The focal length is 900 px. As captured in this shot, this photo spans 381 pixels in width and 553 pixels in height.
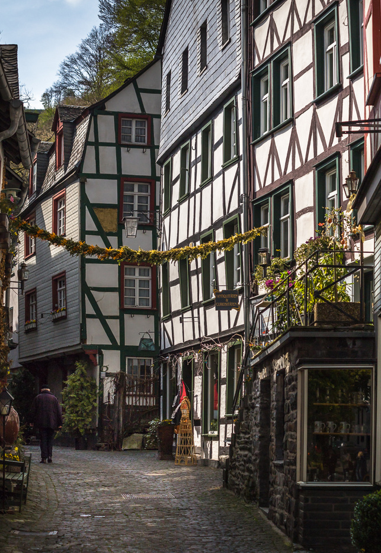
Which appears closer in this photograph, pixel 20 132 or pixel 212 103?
pixel 20 132

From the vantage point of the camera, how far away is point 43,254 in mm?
31539

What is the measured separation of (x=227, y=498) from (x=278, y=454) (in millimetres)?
2460

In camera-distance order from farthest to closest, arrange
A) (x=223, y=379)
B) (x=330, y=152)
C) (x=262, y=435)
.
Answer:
(x=223, y=379) → (x=330, y=152) → (x=262, y=435)

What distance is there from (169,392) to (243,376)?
740cm

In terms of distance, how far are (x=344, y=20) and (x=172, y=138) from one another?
1044 cm

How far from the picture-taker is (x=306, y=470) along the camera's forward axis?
32.4 ft

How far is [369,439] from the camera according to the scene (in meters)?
9.65

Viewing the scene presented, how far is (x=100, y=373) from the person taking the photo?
27165 mm

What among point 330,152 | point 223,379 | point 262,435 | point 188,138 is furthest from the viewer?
point 188,138

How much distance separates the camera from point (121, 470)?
1794 centimetres

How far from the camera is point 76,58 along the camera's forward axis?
4869 cm

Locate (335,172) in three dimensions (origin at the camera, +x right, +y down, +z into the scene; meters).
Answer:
(2.48, -1.79, 15.53)

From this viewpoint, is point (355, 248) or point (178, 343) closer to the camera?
point (355, 248)

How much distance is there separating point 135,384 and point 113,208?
5.57m

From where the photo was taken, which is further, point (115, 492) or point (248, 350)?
point (248, 350)

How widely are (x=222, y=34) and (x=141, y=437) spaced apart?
447 inches

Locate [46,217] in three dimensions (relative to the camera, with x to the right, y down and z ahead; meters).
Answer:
(-5.01, -2.05, 31.42)

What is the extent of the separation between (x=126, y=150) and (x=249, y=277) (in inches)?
437

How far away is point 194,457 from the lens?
794 inches

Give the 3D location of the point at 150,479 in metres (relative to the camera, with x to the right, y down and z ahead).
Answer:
(-0.73, 3.67, 16.24)

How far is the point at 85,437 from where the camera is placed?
27399mm

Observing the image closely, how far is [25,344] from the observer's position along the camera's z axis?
33032 millimetres
